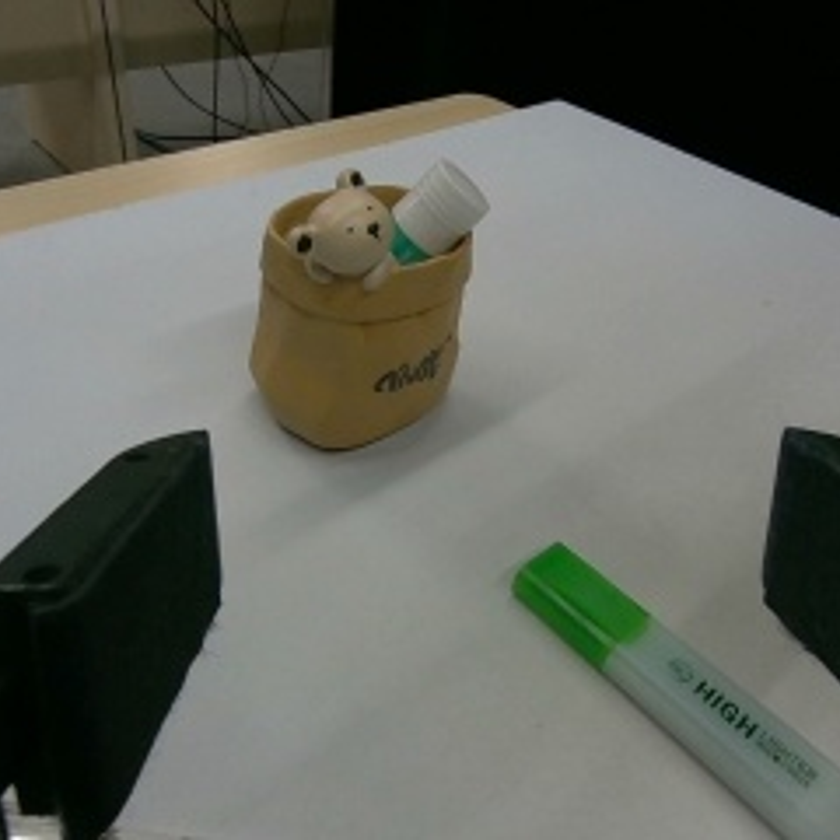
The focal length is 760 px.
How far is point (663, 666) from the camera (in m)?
0.22
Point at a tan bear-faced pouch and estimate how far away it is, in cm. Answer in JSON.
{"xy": [355, 358], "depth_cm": 26.8}
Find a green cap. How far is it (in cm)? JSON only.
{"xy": [579, 603], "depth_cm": 23.9}
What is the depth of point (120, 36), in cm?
157.4
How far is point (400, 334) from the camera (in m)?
0.27
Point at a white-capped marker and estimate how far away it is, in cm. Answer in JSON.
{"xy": [813, 803], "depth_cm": 19.7}
